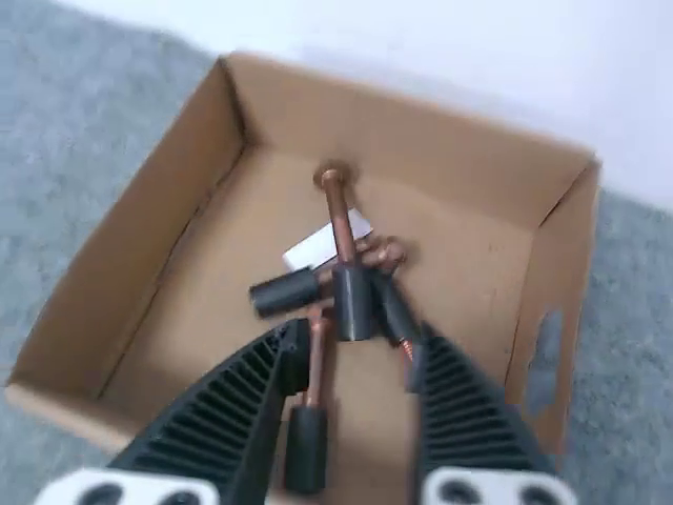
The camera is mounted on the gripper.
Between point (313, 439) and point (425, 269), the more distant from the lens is point (425, 269).
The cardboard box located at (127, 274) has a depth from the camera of 9 inches.
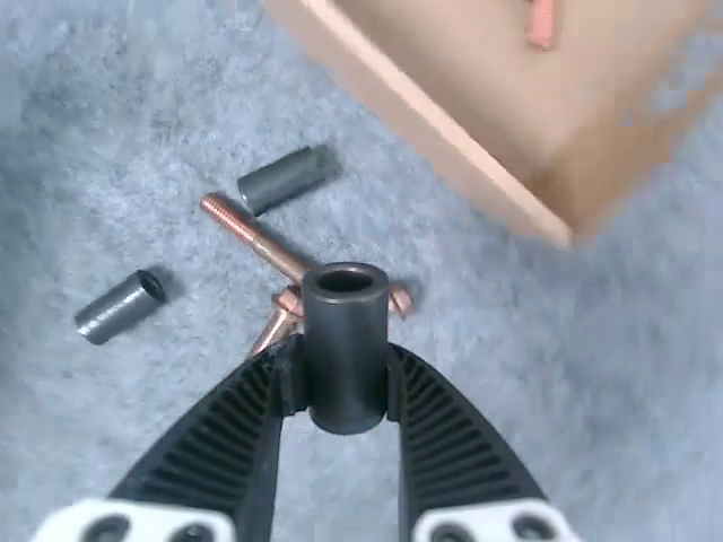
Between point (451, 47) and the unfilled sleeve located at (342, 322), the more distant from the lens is point (451, 47).
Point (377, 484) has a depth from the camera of 10 inches.
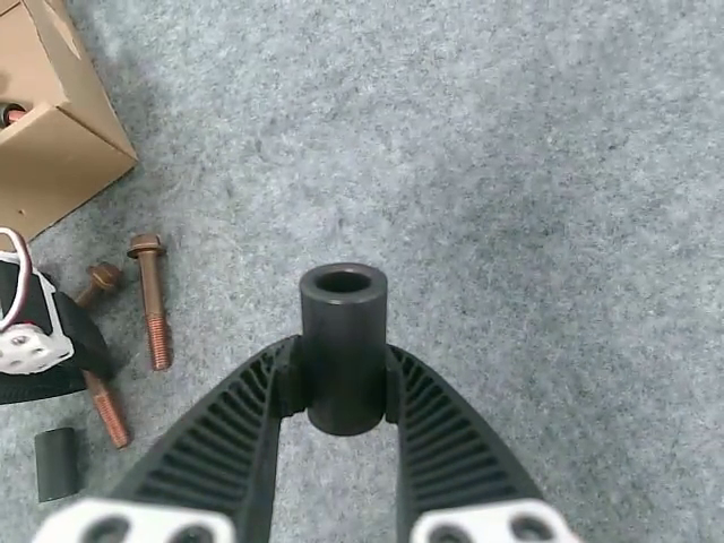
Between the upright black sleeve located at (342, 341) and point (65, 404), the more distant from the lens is point (65, 404).
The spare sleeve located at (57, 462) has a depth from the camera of 10 inches.
